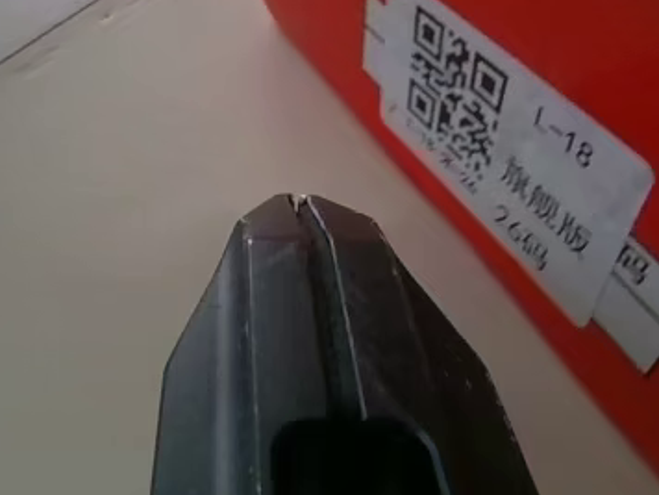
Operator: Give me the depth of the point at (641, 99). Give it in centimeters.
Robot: 8.1
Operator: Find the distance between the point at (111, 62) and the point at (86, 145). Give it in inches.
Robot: 0.9
